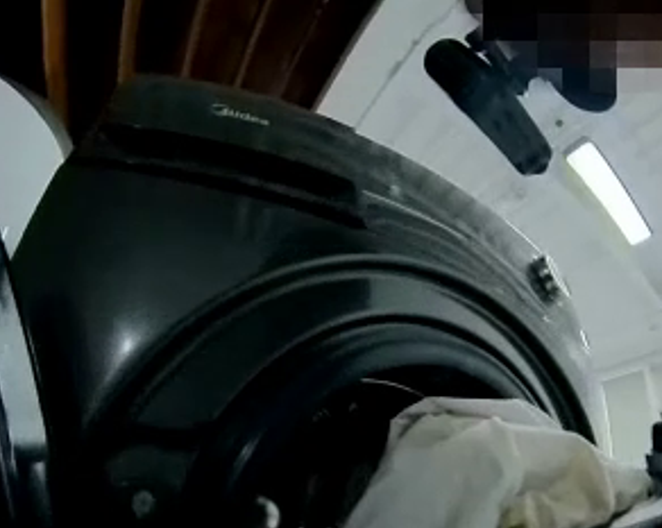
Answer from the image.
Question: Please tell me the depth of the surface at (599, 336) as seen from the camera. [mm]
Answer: The camera is 4196 mm from the surface at (599, 336).

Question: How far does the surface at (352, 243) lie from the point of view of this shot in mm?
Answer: The surface at (352, 243) sits about 225 mm away.

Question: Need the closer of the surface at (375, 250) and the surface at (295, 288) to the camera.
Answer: It's the surface at (295, 288).

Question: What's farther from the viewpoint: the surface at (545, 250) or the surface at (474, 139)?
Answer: The surface at (545, 250) is further.

